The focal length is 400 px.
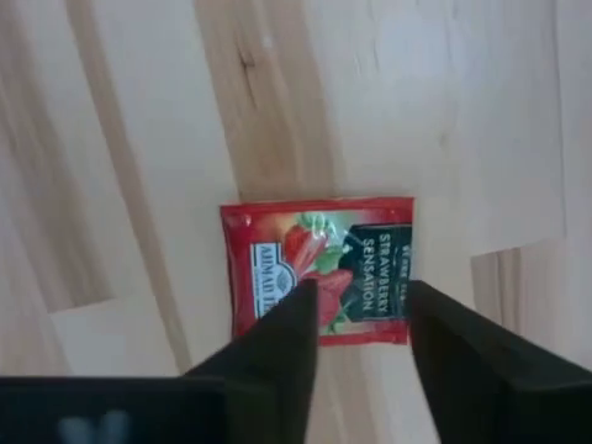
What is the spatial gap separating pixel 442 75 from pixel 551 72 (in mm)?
45

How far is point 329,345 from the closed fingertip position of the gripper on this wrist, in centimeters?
7.0

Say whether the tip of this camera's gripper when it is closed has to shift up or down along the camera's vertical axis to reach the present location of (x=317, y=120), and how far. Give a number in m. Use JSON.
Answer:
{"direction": "up", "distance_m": 0.058}

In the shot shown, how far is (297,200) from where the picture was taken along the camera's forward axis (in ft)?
0.521

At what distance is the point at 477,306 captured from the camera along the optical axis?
0.558 ft

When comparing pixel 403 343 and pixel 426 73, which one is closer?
pixel 426 73

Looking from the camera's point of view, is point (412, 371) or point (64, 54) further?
point (412, 371)

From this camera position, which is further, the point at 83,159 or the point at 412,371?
the point at 412,371

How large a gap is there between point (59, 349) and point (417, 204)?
15.9cm

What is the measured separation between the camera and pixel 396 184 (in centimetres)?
15.8

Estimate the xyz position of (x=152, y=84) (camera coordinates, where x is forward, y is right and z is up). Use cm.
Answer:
(14.9, -5.2, 5.0)

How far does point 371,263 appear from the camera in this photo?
0.161 meters

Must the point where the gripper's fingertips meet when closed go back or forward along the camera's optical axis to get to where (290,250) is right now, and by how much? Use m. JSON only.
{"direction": "forward", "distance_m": 0.052}

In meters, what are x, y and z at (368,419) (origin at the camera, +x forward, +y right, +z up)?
(0.181, 0.033, -0.091)

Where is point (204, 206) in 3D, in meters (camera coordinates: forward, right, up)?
(0.159, -0.035, 0.006)

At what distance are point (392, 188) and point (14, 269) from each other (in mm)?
152

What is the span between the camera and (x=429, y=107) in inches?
5.97

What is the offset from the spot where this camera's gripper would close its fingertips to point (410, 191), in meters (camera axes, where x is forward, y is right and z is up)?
(0.051, 0.028, 0.032)

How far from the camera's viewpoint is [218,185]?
15.7 cm

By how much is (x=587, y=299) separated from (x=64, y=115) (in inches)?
9.02

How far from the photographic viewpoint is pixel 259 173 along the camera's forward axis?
15.6 centimetres

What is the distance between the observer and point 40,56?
14.7cm

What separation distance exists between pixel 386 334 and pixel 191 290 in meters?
0.084

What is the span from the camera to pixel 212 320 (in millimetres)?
169

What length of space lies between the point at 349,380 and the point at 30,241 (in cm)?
14.2
